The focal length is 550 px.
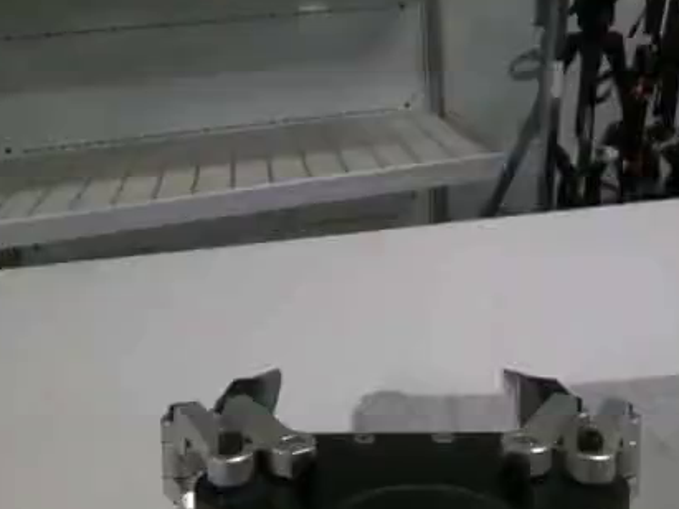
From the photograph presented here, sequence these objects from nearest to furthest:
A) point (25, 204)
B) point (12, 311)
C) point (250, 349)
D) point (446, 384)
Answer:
1. point (446, 384)
2. point (250, 349)
3. point (12, 311)
4. point (25, 204)

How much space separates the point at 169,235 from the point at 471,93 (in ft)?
2.233

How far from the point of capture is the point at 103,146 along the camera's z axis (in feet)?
3.554

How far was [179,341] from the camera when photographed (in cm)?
35.6

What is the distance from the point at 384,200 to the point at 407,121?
18.5cm

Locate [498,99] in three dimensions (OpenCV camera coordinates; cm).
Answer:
(32.0, -31.1, 108.4)

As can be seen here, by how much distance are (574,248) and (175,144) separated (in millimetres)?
837

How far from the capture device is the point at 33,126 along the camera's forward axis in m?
1.069

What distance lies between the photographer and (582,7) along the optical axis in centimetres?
94.9

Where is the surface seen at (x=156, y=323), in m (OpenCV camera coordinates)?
(-0.125, 0.047, 0.377)

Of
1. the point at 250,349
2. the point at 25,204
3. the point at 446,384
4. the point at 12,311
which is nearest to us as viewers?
the point at 446,384

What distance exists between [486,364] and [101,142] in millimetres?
1009

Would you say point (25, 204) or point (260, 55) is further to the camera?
point (260, 55)

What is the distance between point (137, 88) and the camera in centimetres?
107.4

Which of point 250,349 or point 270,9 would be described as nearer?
point 250,349

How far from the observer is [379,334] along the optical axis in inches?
13.52

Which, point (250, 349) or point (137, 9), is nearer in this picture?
point (250, 349)

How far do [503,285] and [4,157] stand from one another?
1051mm

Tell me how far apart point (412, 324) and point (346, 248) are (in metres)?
0.124

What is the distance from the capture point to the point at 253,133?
1.099 m

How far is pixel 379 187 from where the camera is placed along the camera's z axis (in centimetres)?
83.0

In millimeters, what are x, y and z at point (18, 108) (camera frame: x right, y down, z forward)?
(-609, -278, 1052)

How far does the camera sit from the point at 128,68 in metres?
1.057
